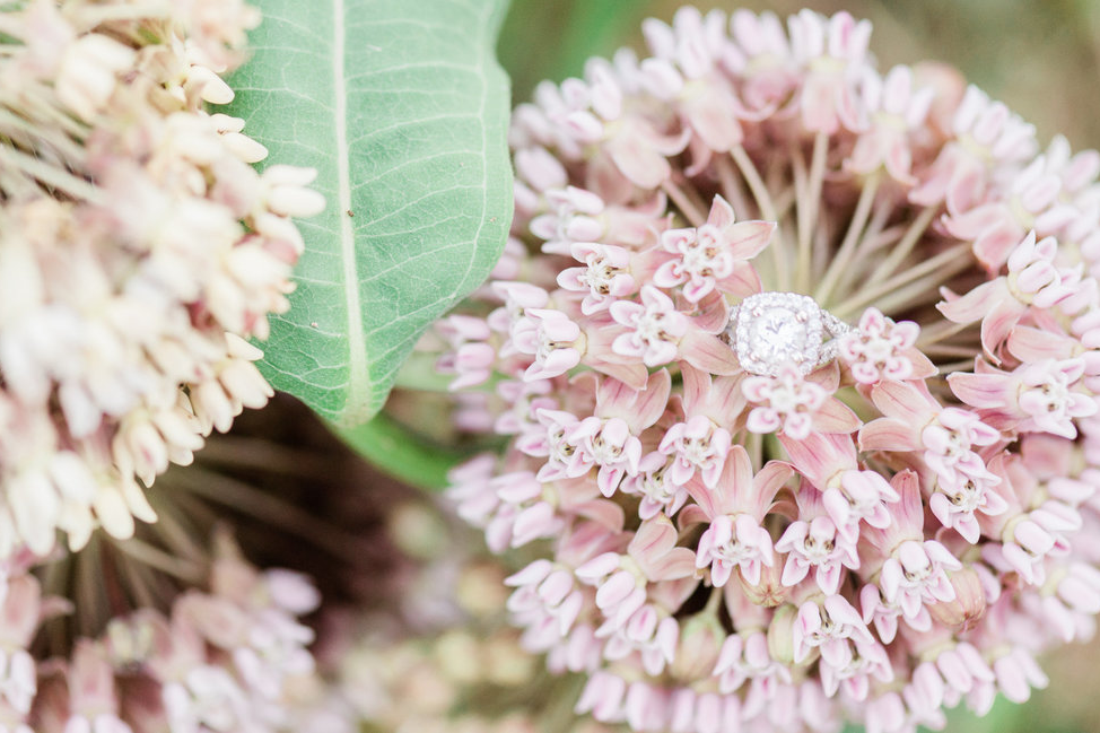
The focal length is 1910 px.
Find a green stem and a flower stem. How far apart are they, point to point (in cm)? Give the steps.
Green stem: at (402, 452), depth ≈ 22.1 cm
Flower stem: at (765, 214), depth ≈ 20.1 cm
Offset across the image ≈ 4.8 cm
Depth offset = 22.1 - 20.1 = 2.0 cm
Total distance = sqrt(offset across the image^2 + depth offset^2) = sqrt(4.8^2 + 2.0^2) = 5.2 cm
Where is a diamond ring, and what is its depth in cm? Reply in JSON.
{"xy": [782, 333], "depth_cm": 18.8}
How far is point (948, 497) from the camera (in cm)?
18.7
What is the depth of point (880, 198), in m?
0.21
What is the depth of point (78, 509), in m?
0.17
